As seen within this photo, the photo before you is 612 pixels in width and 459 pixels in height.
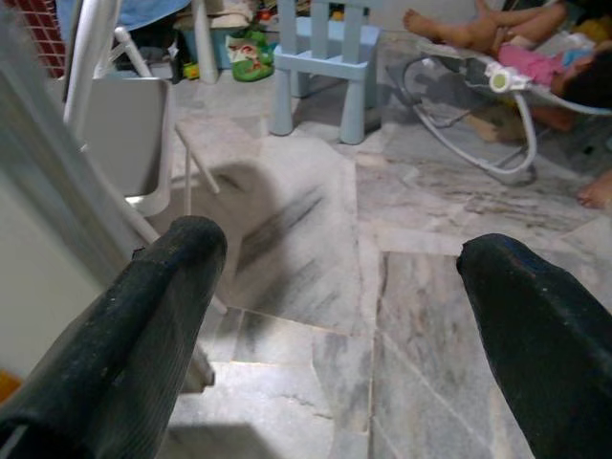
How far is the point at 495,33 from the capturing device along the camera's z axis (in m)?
1.059

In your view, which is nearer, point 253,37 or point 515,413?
point 515,413

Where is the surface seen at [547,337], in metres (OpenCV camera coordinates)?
(0.043, 0.020, 0.069)

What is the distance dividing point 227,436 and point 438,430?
393 mm

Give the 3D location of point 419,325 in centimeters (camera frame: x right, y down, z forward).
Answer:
(25.3, 21.7, 85.3)

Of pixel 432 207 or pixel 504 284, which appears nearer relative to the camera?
pixel 504 284

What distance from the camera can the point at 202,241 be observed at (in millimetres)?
89

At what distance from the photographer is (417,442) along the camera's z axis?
2.324 ft

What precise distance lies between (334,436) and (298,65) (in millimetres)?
907

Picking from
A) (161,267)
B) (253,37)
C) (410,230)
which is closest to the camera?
(161,267)

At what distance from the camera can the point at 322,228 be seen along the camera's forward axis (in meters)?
1.014

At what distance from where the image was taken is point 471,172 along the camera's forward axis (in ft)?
3.821

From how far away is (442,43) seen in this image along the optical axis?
3.786 feet

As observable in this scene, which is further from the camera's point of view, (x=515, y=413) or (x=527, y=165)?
(x=527, y=165)

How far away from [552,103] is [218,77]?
1091 millimetres

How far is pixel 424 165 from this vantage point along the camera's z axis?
3.861ft

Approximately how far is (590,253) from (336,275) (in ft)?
2.163

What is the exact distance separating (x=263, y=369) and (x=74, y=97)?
59.0cm

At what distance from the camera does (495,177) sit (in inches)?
45.49

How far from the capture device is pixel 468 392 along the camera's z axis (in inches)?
30.14

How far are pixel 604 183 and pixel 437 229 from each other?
0.515 meters

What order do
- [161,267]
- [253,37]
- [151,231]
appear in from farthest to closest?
[253,37] → [151,231] → [161,267]

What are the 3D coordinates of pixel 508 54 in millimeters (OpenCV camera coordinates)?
(582, -496, 1096)
